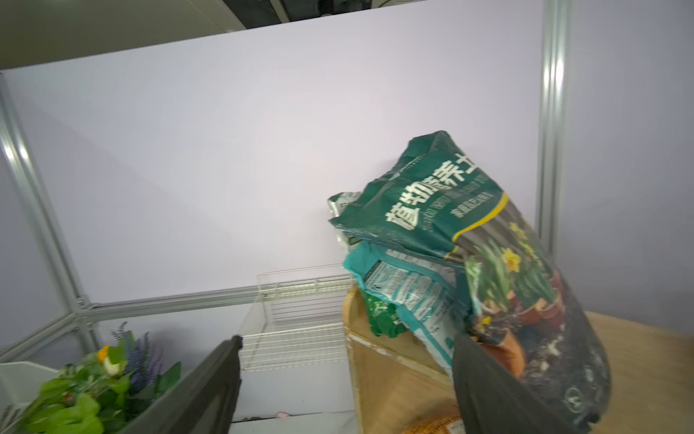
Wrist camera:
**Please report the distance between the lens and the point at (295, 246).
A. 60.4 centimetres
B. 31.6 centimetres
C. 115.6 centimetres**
A

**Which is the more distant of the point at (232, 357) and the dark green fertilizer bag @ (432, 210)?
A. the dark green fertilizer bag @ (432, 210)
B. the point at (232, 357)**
A

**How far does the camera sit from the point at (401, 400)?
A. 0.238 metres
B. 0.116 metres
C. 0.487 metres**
C

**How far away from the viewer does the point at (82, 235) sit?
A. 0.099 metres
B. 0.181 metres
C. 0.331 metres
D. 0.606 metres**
D

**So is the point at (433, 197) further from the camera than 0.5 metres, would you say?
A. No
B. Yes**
A

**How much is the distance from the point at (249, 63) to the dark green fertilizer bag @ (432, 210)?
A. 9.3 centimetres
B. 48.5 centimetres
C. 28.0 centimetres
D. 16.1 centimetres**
B

